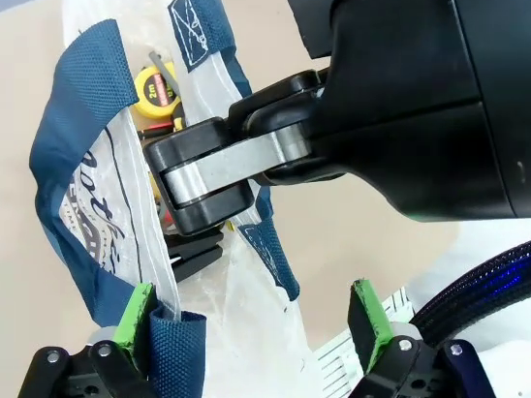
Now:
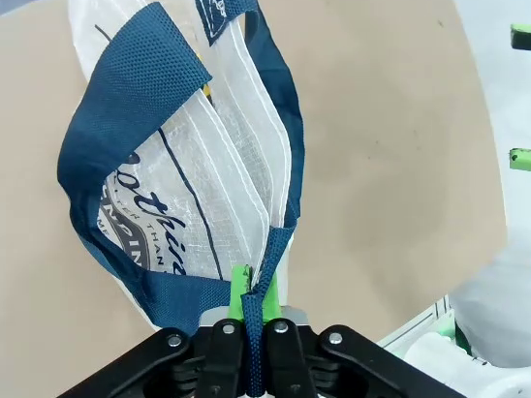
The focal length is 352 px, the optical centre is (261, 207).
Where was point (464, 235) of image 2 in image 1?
[416, 229]
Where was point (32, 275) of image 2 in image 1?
[1, 286]
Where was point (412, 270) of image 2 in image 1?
[366, 265]
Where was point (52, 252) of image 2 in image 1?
[20, 262]
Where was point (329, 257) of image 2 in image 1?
[286, 255]
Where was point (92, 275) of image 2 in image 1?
[59, 283]
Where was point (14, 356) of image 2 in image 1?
out of view
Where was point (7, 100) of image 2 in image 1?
out of view
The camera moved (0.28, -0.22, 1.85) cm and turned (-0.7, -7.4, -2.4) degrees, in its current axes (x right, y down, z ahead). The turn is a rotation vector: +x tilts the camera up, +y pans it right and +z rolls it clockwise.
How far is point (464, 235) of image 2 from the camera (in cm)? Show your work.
Same point in image 1: (416, 229)
Lens distortion: too large to triangulate
Depth by eye ≈ 54.3 cm
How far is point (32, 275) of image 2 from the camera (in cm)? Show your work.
Same point in image 1: (1, 286)
Lens distortion: too large to triangulate
Depth by eye ≈ 33.6 cm
